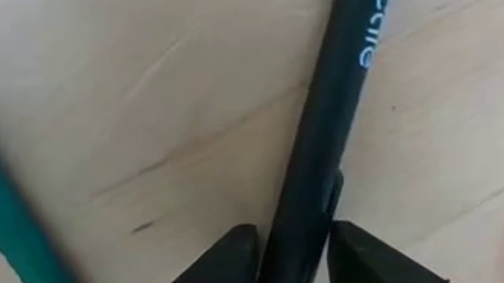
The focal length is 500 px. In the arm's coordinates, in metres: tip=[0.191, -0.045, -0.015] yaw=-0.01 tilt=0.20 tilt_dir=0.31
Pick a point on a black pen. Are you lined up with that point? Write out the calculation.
Black pen: pixel (313, 178)
Spot straight below the gripper: (286, 249)
Offset right in the image ~ 0.003 m
Offset up in the image ~ 0.019 m
Image right, in the arm's axes = (cos(yaw), sin(yaw)) = (cos(-0.01), sin(-0.01)) = (1.000, -0.010)
Image up, in the arm's axes = (-sin(yaw), cos(yaw)) = (0.010, 1.000)
Move = offset right * image right + offset up * image up = 0.003 * (1.000, -0.010) + 0.019 * (0.010, 1.000) = (0.003, 0.019) m
Goal = tip + move = (0.191, -0.045) + (0.003, 0.019) = (0.194, -0.026) m
Length of the move = sqrt(0.003**2 + 0.019**2) = 0.019 m
Lined up (within 0.02 m)? 0.019 < 0.02, so yes
